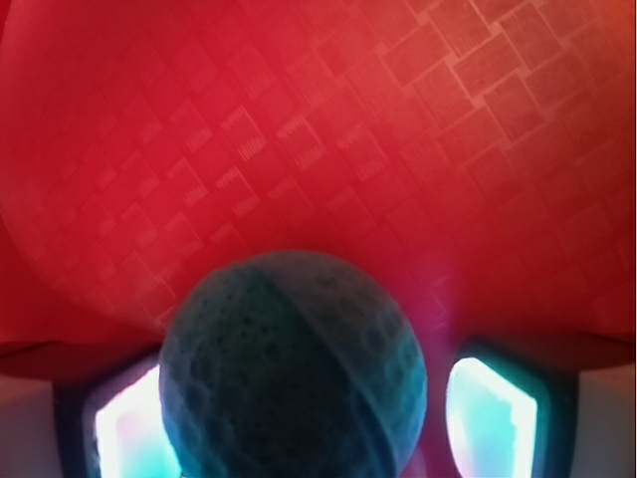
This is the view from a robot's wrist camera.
Input: Am I right that point 571,321 is closer to the camera than point 109,216, or not?
Output: Yes.
Input: What's the camera depth reading for point 461,233?
Output: That's 74 millimeters.
Input: Checking: how far is point 345,80 from my camera right now?
Output: It's 74 millimeters away.
Input: Tell me if point 75,117 is beyond 60 millimeters from the camera.
Output: Yes.
Input: From the camera, how far is point 117,71?
Output: Around 83 millimeters.
Input: How far from point 345,80 is point 571,321?
Output: approx 75 millimeters
Input: Using depth, how far is point 117,71 from point 172,213?
Output: It comes to 40 millimeters.
Input: How far are point 75,117 and point 461,233 from each other?
Output: Roughly 106 millimeters.
